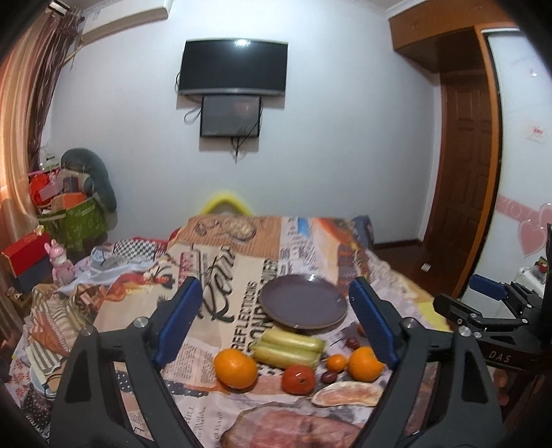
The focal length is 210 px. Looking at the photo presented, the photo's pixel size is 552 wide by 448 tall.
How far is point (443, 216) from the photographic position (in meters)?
1.711

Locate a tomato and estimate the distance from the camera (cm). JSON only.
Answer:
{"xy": [298, 379], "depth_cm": 22.9}

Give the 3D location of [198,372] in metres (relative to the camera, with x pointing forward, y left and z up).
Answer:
(0.248, 0.118, -0.231)

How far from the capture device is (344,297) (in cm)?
45.5

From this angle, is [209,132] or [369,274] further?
[209,132]

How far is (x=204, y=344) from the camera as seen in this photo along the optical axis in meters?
0.310

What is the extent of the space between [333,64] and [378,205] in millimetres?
1305

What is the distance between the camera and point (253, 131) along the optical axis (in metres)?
1.305

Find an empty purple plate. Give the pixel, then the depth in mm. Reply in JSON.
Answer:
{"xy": [303, 306], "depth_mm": 438}

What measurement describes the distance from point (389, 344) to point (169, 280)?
48.4cm

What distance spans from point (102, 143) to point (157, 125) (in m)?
0.499

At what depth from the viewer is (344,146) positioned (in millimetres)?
1547

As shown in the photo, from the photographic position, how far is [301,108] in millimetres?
1380

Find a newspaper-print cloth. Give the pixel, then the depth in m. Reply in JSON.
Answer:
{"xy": [221, 276], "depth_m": 0.498}

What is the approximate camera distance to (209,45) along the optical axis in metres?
1.020

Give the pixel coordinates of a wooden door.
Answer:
(462, 193)

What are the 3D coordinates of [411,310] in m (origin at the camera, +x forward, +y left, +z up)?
(0.409, -0.331, -0.217)

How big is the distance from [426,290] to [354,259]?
4.187ft

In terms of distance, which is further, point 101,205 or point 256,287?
point 101,205

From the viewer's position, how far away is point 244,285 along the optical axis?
0.497 meters

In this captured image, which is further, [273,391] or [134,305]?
[134,305]
